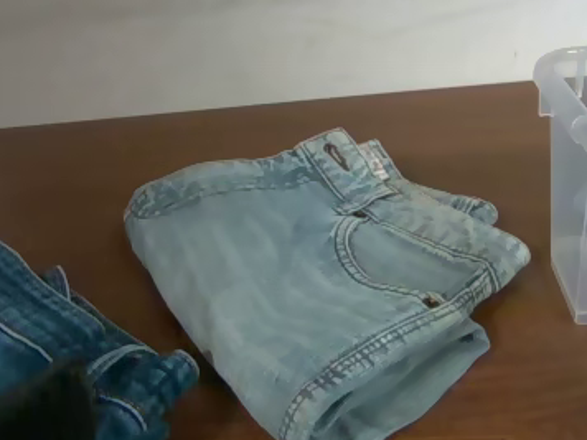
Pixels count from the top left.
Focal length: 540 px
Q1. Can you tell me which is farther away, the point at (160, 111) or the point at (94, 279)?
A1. point at (160, 111)

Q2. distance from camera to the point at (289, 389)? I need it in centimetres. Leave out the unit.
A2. 24.4

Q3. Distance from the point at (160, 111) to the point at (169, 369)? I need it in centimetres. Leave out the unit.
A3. 44.7

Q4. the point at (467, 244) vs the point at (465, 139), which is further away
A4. point at (465, 139)

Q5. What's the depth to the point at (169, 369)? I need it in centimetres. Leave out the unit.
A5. 27.3

